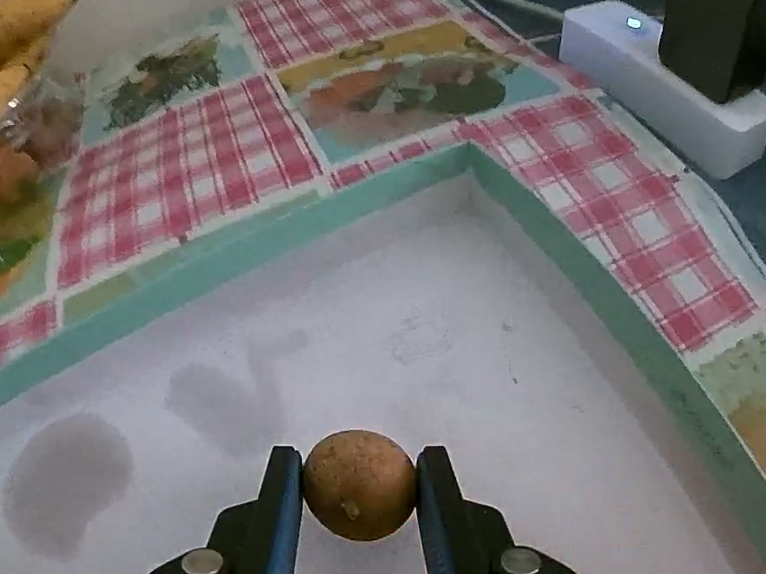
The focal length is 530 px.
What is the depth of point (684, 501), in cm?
12.2
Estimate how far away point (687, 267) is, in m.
0.165
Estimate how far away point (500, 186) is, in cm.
16.3
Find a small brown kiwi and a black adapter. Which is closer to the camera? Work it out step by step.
Small brown kiwi: at (357, 475), depth ≈ 11.1 cm
Black adapter: at (724, 5), depth ≈ 14.1 cm
Compare the depths: 11.1 < 14.1
Answer: small brown kiwi
